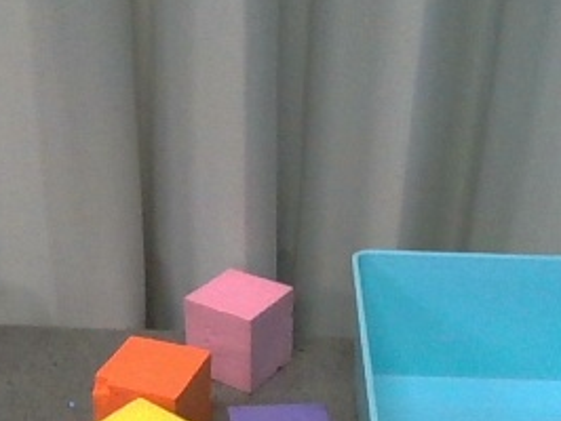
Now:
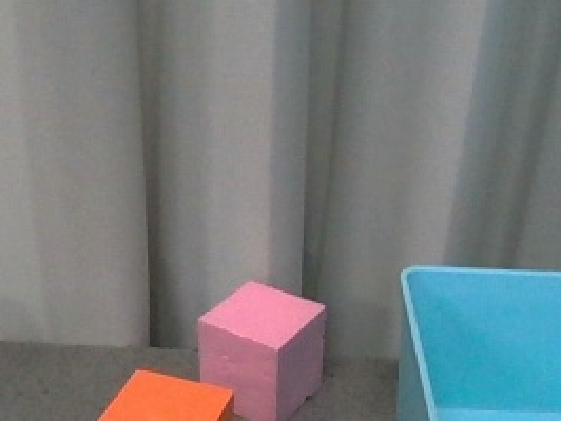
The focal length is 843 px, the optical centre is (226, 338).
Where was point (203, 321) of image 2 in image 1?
[188, 299]
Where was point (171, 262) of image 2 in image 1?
[164, 254]
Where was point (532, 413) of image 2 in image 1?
[472, 379]
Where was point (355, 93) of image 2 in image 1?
[318, 107]
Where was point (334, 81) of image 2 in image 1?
[300, 97]
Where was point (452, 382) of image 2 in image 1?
[395, 350]
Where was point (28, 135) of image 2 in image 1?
[41, 144]
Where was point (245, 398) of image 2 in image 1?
[224, 365]
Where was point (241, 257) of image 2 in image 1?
[222, 247]
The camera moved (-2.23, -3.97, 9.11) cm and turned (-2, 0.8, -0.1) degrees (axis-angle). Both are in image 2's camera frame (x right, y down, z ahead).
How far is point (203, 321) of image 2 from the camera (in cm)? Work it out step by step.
Match in image 1: (188, 299)
Lens distortion: small
Without the rotation = (188, 299) rotated by (2, -0.8, 0.1) degrees = (176, 269)
Parallax in y = 269 - 321 = -52 px
Pixels from centre = 269 - 338 = -69 px
Depth = (focal length * move down - pixels from centre * move ahead) / parallax = (843 * (-3.97) - (-69) * 9.11) / (-52) = (-3346.71 - (-628.59)) / (-52) = -2718.12 / (-52) = 52.3 cm
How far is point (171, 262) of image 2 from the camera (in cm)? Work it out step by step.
Match in image 1: (164, 254)
Lens distortion: small
Without the rotation = (164, 254) rotated by (2, -0.8, 0.1) degrees = (152, 224)
Parallax in y = 224 - 262 = -38 px
Pixels from centre = 224 - 338 = -114 px
Depth = (focal length * move down - pixels from centre * move ahead) / parallax = (843 * (-3.97) - (-114) * 9.11) / (-38) = (-3346.71 - (-1038.54)) / (-38) = -2308.17 / (-38) = 60.7 cm
